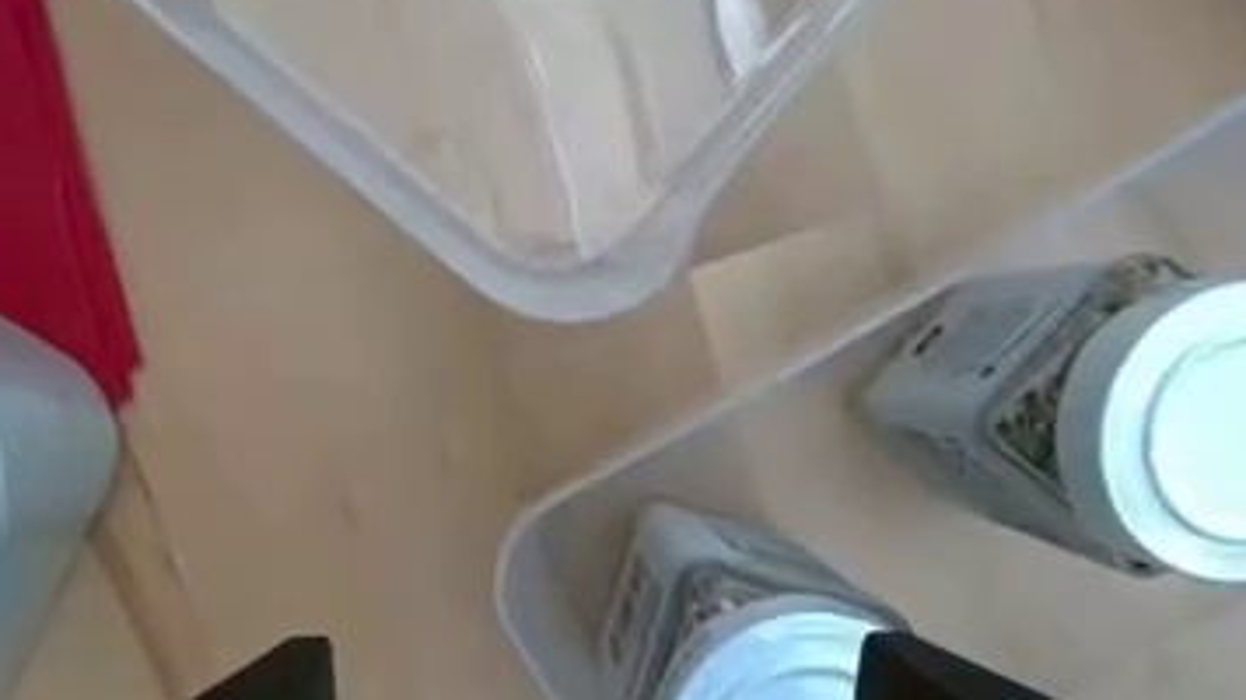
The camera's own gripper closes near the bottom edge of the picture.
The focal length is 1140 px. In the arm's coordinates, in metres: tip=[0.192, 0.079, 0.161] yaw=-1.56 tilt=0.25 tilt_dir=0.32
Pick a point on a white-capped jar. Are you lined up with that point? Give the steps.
White-capped jar: pixel (1146, 407)
Going straight down, the gripper lands at: (593, 481)
Gap right in the picture: about 0.078 m
Gap up in the picture: about 0.023 m
Picture right, in the arm's axes = (cos(yaw), sin(yaw)) = (cos(-1.56), sin(-1.56)) = (0.011, -1.000)
Picture up, in the arm's axes = (-sin(yaw), cos(yaw)) = (1.000, 0.011)
Move = gap right * picture right + gap up * picture up = 0.078 * (0.011, -1.000) + 0.023 * (1.000, 0.011) = (0.024, -0.078) m
New position = tip + move = (0.192, 0.079) + (0.024, -0.078) = (0.216, 0.001) m
Distance to move = sqrt(0.024^2 + (-0.078)^2) = 0.082 m
Lined up (within 0.02 m)? 0.082 >= 0.02, so no
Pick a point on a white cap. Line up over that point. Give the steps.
White cap: pixel (1233, 418)
Going straight down, the gripper lands at: (593, 481)
Gap right in the picture: about 0.090 m
Gap up in the picture: about 0.022 m
Picture right, in the arm's axes = (cos(yaw), sin(yaw)) = (cos(-1.56), sin(-1.56)) = (0.011, -1.000)
Picture up, in the arm's axes = (-sin(yaw), cos(yaw)) = (1.000, 0.011)
Move = gap right * picture right + gap up * picture up = 0.090 * (0.011, -1.000) + 0.022 * (1.000, 0.011) = (0.023, -0.090) m
New position = tip + move = (0.192, 0.079) + (0.023, -0.090) = (0.215, -0.011) m
Distance to move = sqrt(0.023^2 + (-0.090)^2) = 0.093 m
Lined up already (within 0.02 m)? 0.093 >= 0.02, so no
